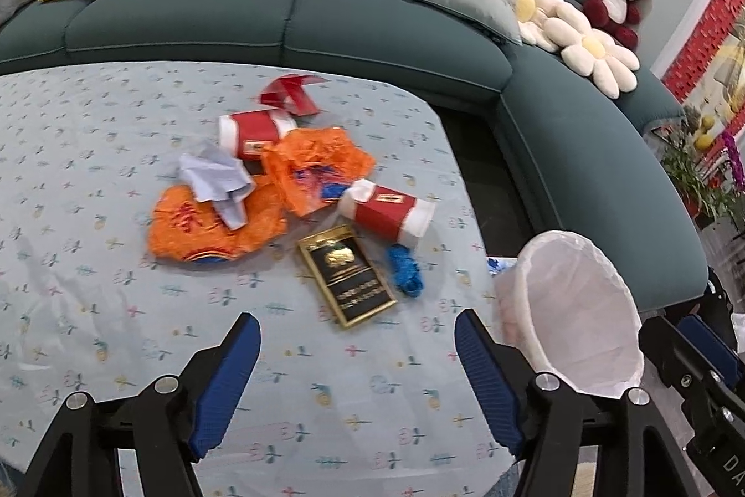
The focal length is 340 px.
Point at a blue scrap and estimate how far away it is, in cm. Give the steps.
Location: (405, 273)
Endpoints: (398, 245), (412, 297)
Apparent size = √((412 - 398)² + (297 - 245)²) = 54 px
Real size ≈ 5.3 cm
Depth = focal length × real size / apparent size = 340 × 5.3 / 54 = 33.4 cm
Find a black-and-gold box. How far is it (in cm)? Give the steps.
Location: (346, 283)
Endpoints: (319, 232), (370, 317)
Apparent size = √((370 - 319)² + (317 - 232)²) = 99 px
Real size ≈ 9.3 cm
Depth = focal length × real size / apparent size = 340 × 9.3 / 99 = 31.9 cm
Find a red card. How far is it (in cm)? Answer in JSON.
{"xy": [288, 94], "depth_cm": 36.6}
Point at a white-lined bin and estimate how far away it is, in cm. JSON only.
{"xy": [576, 313], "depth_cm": 44.8}
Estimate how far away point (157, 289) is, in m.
0.261
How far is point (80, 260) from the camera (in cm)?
24.9
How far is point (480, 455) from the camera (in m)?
0.240
